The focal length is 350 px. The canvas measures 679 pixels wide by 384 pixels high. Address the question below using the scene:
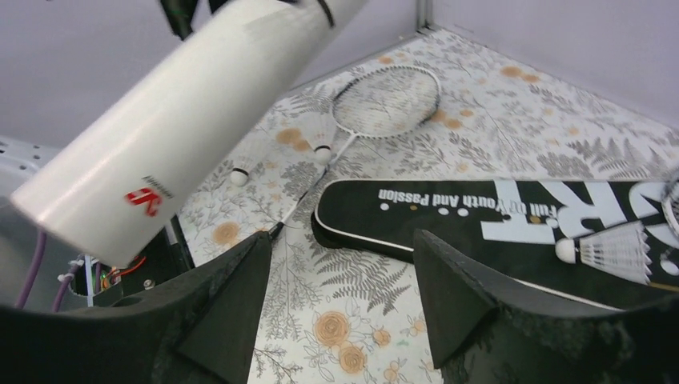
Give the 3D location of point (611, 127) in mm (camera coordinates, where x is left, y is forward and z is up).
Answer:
(-424, 540, 108)

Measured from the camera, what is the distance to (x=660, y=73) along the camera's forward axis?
0.518m

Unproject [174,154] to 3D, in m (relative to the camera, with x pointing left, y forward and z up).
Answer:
(0.092, 0.190, 0.023)

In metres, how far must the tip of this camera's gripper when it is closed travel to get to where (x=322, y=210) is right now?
0.323

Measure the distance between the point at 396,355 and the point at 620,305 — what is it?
0.236 metres

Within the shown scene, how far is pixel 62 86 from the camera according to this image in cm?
59.4

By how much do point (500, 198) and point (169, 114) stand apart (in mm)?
403

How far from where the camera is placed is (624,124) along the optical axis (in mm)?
540

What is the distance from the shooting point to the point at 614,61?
1.844ft

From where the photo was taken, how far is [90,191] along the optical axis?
0.168m

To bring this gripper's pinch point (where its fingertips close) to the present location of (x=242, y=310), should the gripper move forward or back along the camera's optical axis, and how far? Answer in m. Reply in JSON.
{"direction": "back", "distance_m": 0.045}

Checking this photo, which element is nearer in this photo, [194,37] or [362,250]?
[194,37]

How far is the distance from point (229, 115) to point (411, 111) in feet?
1.564

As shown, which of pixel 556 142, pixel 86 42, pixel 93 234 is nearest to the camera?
pixel 93 234

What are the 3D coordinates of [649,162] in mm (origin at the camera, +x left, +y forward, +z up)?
(-434, 484, 47)

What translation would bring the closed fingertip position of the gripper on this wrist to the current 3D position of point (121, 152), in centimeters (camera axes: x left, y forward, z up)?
(11.3, 2.7, 4.1)

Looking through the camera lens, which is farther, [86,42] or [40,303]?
[86,42]

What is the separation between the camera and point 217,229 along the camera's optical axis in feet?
1.670

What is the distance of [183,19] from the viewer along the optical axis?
250mm

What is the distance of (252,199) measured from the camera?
53.9cm

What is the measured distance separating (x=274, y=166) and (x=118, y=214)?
1.343 feet

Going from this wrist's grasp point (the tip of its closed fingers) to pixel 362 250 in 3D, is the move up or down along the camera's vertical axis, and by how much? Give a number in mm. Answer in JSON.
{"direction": "down", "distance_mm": 51}

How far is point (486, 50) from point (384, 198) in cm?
47.6

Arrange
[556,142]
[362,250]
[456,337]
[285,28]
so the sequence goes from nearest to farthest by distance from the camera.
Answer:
[456,337] < [285,28] < [362,250] < [556,142]

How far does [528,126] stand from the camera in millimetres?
566

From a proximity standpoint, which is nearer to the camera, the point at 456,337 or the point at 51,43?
the point at 456,337

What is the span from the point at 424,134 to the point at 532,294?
0.530m
